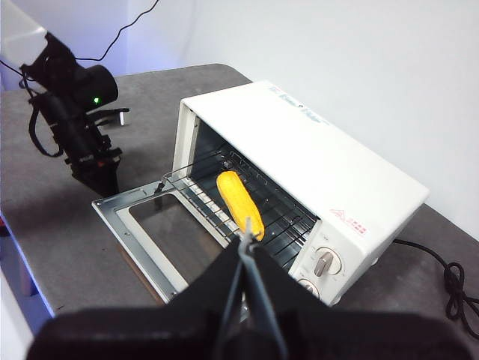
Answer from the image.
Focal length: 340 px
open gripper how much for the corn?
Answer: approximately 4.0cm
how long the corn is?
Answer: approximately 12.4cm
Length of the straight line joining the corn at x=240, y=202 and the oven at x=314, y=150?
Answer: approximately 14.0cm
In this picture, how far from the camera is the corn?
Answer: approximately 52.2cm
